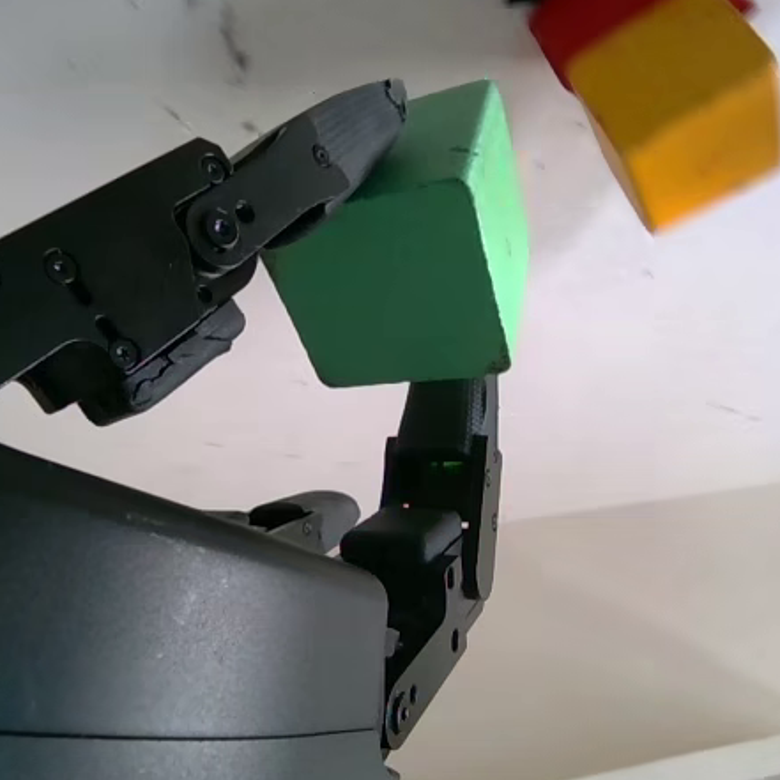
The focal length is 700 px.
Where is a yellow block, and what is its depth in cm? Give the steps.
Position in the image: (678, 91)
Endpoints: (638, 18), (737, 188)
Size in pixels = sqrt((737 - 638)**2 + (188 - 18)**2) = 197 px
Real size ~ 6.2 cm
Depth = focal length * real size / size in pixels = 700 * 6.2 / 197 = 22.0 cm
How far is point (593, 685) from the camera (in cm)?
64.1
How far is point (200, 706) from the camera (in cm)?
7.0
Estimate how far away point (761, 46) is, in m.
0.192
